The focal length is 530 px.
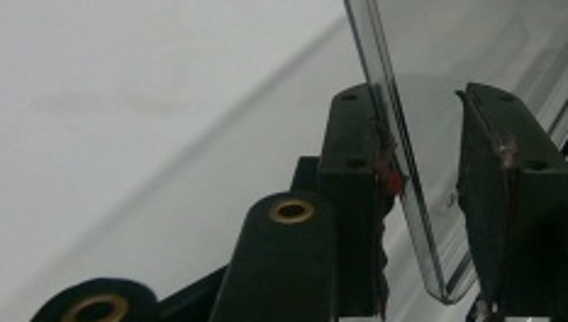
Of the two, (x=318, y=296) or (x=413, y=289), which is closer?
(x=318, y=296)

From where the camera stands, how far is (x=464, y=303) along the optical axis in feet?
0.516

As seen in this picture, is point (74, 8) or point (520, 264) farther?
point (74, 8)

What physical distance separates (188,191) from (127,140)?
1.42 inches

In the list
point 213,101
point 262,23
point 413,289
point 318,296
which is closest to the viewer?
point 318,296

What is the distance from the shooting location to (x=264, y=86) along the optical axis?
0.728 ft

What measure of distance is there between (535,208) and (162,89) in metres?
0.180

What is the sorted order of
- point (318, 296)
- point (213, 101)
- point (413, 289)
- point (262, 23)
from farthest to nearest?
1. point (262, 23)
2. point (213, 101)
3. point (413, 289)
4. point (318, 296)

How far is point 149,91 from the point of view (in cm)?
22.6

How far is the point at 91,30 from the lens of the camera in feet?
0.832

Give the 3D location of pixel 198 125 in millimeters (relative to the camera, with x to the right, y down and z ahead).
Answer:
(-32, -14, 213)

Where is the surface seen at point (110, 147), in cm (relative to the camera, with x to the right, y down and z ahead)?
(-6.3, -0.6, 21.1)

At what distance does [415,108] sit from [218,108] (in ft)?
0.448

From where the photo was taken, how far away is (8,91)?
0.768 feet

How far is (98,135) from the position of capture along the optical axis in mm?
215

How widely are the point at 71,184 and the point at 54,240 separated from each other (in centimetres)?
2.2

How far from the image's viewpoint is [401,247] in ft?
0.565

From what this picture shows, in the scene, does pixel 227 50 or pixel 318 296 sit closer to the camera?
pixel 318 296

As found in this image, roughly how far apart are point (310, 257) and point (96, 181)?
154 mm

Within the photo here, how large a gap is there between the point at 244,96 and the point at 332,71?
0.038 metres

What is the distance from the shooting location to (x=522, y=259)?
75mm

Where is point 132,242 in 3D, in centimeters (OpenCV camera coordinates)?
(-4.8, 2.6, 18.5)

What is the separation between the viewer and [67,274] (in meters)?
0.181
